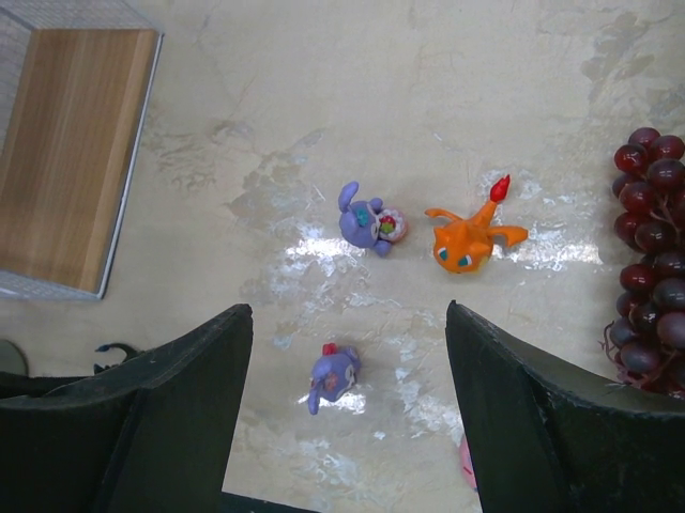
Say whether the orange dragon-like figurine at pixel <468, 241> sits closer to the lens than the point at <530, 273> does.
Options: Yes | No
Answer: Yes
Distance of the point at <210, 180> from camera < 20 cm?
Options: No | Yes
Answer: No
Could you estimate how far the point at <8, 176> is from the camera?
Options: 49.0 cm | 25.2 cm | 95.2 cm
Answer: 49.0 cm
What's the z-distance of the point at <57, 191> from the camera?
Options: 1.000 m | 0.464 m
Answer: 0.464 m
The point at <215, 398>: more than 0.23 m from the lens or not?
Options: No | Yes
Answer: No
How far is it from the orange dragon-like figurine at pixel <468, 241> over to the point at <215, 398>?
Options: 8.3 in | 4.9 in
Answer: 8.3 in
